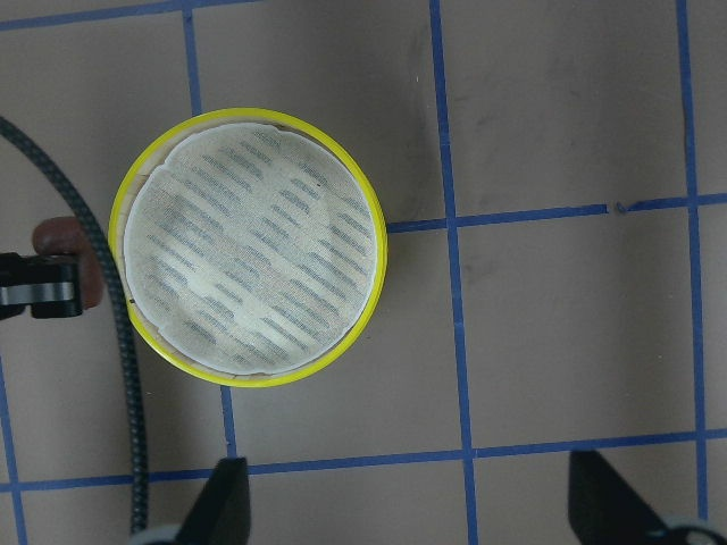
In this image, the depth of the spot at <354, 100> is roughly 52.1 centimeters.
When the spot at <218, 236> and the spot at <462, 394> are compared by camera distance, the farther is the spot at <462, 394>.
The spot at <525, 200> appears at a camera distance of 52.5 centimeters.
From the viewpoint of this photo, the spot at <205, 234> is 44.5 centimeters away.
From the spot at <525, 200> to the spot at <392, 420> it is 26.3 centimeters.
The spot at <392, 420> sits 54.6 centimeters from the camera.
